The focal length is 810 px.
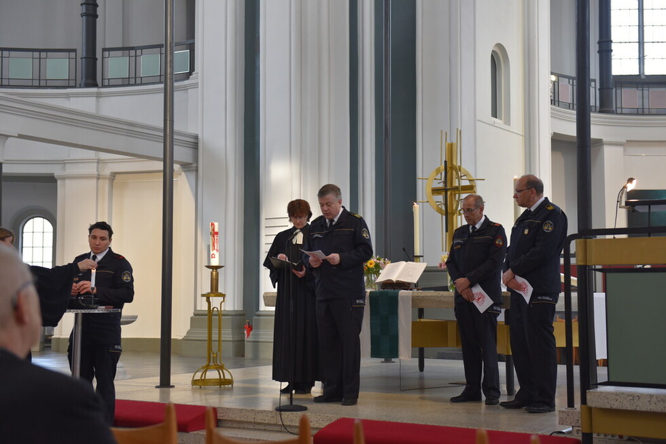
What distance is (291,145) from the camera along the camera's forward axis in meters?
11.1

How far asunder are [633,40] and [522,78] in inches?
281

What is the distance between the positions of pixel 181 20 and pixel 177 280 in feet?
17.7

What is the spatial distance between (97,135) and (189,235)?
9.02 ft

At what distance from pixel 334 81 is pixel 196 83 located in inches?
122

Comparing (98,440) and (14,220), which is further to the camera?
(14,220)

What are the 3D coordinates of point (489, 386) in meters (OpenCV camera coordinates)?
(1.13, 1.18, 5.83)

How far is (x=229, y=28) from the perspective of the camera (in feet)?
39.5

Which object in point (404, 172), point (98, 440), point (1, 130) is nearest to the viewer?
point (98, 440)

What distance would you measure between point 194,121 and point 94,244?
815 cm

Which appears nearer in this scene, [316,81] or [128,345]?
[316,81]

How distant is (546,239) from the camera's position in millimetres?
5410

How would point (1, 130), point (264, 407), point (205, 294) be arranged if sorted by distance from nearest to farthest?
point (264, 407), point (205, 294), point (1, 130)

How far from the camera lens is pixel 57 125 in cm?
1035

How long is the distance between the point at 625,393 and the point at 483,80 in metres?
8.43

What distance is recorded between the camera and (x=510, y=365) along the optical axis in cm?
643

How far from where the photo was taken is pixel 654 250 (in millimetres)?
4152

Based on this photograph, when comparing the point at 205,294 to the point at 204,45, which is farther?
the point at 204,45

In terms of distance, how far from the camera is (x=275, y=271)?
6.52 meters

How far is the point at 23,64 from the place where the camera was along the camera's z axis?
1485 centimetres

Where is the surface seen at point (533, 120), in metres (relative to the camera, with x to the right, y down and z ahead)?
(3.31, -1.67, 13.37)

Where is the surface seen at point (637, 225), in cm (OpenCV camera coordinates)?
(296, 3, 789)

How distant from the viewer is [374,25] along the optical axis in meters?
11.8
